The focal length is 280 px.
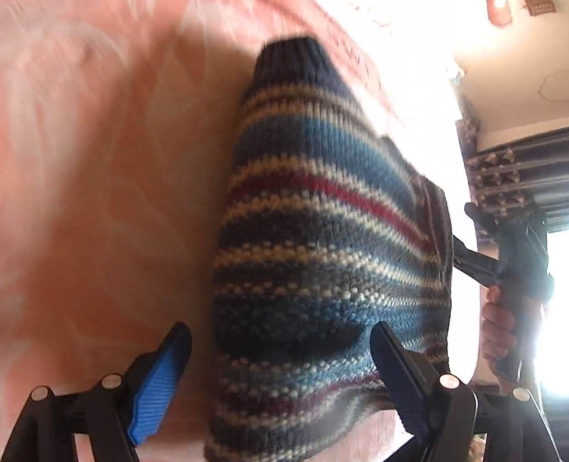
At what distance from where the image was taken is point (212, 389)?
108mm

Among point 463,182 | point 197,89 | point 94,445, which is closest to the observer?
point 94,445

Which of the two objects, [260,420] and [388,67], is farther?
[388,67]

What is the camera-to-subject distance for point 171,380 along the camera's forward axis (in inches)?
3.12

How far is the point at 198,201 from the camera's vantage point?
0.123 metres

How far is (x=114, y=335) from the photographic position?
0.085 meters

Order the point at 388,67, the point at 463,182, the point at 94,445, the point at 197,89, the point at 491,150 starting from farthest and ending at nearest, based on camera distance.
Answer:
the point at 491,150, the point at 463,182, the point at 388,67, the point at 197,89, the point at 94,445

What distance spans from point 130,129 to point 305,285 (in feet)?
0.323

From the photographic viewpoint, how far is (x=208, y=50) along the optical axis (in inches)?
5.49

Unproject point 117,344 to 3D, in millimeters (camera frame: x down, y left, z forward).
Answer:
(42, 63, 85)

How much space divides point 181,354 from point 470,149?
118.04 inches

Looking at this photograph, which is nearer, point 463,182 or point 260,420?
point 260,420

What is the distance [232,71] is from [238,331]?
0.147m

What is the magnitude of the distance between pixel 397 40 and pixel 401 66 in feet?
0.510

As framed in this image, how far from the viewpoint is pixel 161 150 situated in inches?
4.43

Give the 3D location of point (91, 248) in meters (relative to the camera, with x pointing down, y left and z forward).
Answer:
(0.005, 0.072, 0.086)

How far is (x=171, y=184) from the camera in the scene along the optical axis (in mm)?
114

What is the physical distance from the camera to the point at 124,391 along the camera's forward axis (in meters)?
0.060

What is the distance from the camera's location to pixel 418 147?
0.385m

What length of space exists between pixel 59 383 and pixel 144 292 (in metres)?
0.052

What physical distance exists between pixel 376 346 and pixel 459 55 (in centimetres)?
234.4

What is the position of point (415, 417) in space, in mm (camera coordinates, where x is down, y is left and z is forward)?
(55, -40, 63)

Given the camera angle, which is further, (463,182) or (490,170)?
(490,170)
